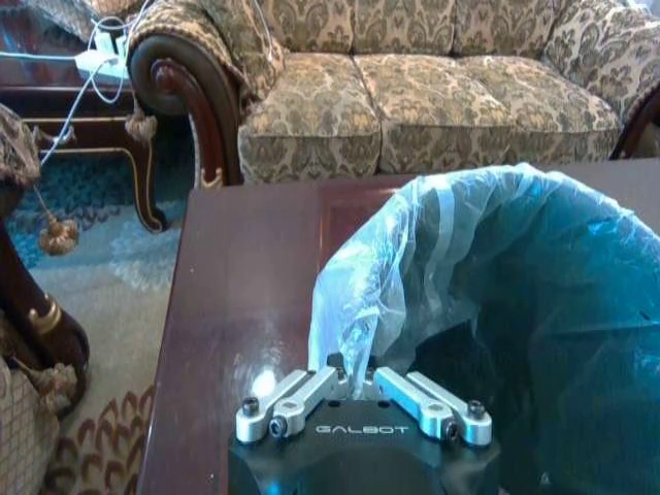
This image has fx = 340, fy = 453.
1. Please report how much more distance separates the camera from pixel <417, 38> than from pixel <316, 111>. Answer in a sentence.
The camera's distance to pixel <417, 38> is greater than its distance to pixel <316, 111> by 0.4 metres.
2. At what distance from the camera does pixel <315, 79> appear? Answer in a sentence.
Pixel <315, 79> sits 1.4 metres from the camera.
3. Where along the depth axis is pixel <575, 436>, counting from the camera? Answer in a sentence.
The distance from the camera to pixel <575, 436> is 0.3 metres.
